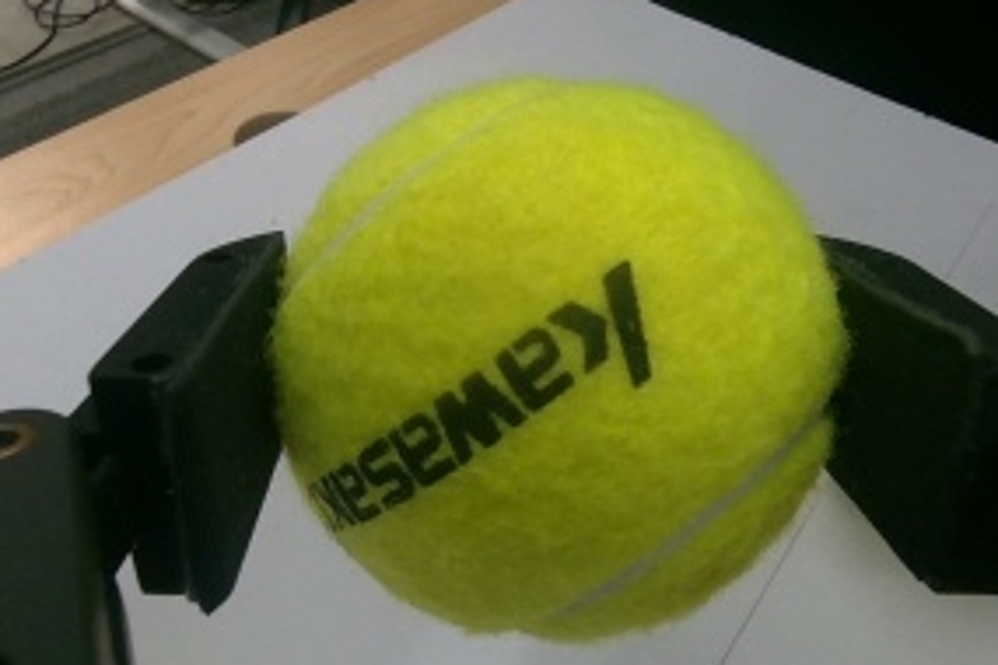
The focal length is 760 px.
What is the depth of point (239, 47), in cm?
166.1
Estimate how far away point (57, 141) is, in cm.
39.8
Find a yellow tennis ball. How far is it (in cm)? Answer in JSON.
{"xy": [558, 334], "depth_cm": 7.9}
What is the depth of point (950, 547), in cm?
8.2
